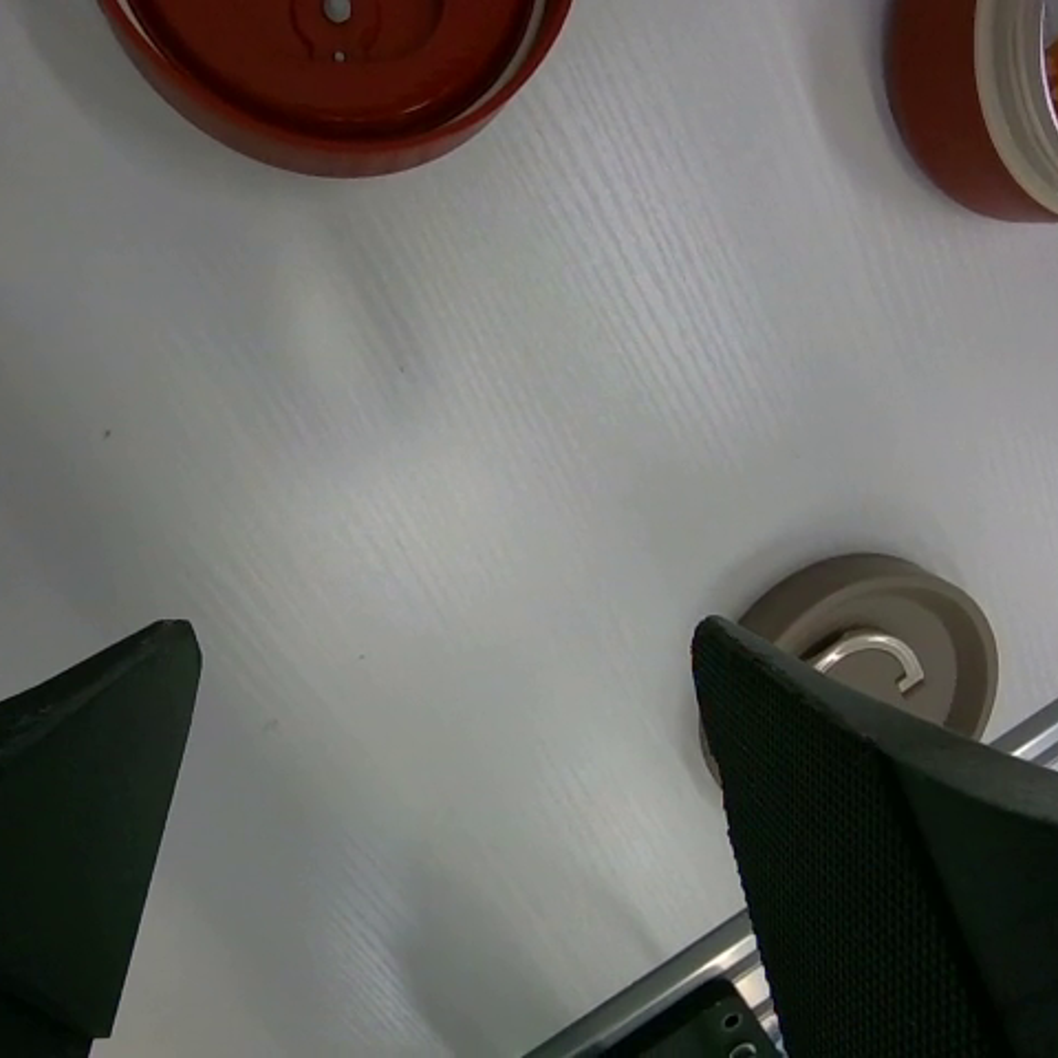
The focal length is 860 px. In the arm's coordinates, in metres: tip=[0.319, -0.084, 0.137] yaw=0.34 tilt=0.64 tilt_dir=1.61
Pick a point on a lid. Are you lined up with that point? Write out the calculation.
Lid: pixel (325, 67)
Spot straight below the gripper: (357, 491)
Error right in the picture ≈ -0.009 m
Error up in the picture ≈ 0.110 m
Picture right, in the arm's axes = (cos(yaw), sin(yaw)) = (cos(0.34), sin(0.34)) = (0.943, 0.333)
Picture up, in the arm's axes = (-sin(yaw), cos(yaw)) = (-0.333, 0.943)
Move = error right × picture right + error up × picture up = -0.009 × (0.943, 0.333) + 0.110 × (-0.333, 0.943) = (-0.045, 0.101) m
New position = tip + move = (0.319, -0.084) + (-0.045, 0.101) = (0.274, 0.017) m
Length of the move = √((-0.045)² + 0.101²) = 0.111 m
Lined up (within 0.02 m)? 0.111 ≥ 0.02, so no
